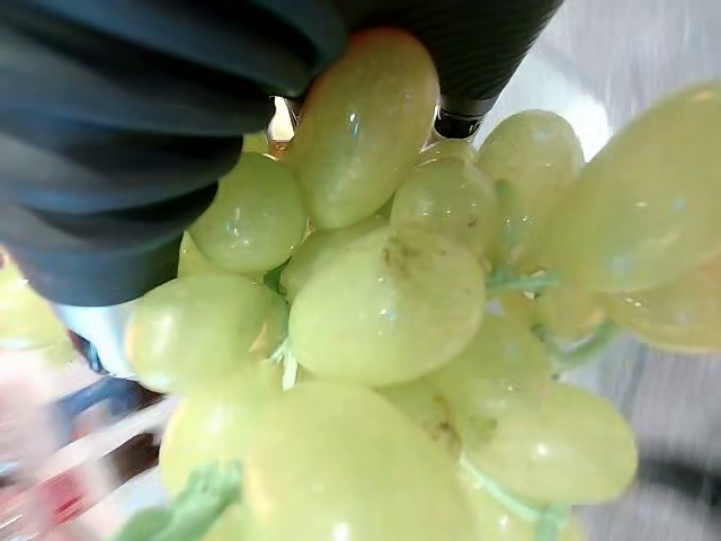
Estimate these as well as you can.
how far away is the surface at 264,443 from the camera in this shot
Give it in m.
0.070 m
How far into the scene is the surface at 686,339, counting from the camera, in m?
0.076 m
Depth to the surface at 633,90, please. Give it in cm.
50.1 cm
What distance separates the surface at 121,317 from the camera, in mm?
78 mm
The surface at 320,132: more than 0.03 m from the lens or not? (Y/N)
Y
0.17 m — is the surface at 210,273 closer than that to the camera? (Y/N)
Y
